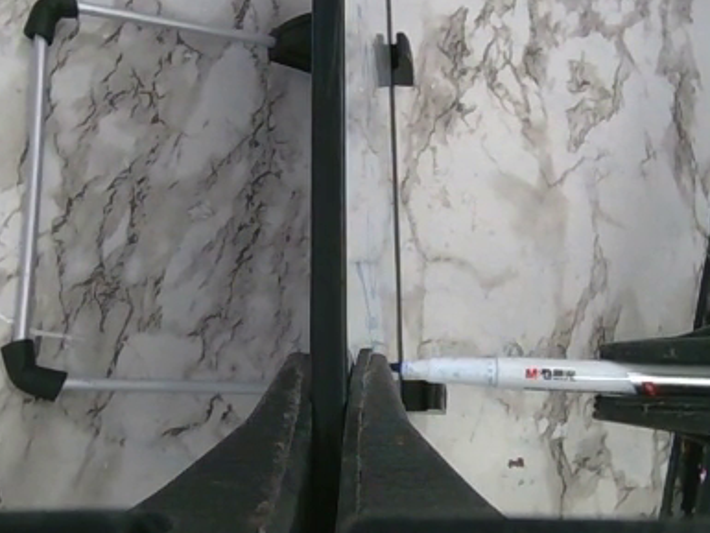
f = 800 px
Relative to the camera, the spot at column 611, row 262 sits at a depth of 44.2 cm.
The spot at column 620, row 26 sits 51.3 cm from the camera.
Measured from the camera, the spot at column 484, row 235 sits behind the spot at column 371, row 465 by 31.2 cm.
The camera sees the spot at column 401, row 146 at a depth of 39.4 cm.
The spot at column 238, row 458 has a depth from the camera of 9.3 cm.
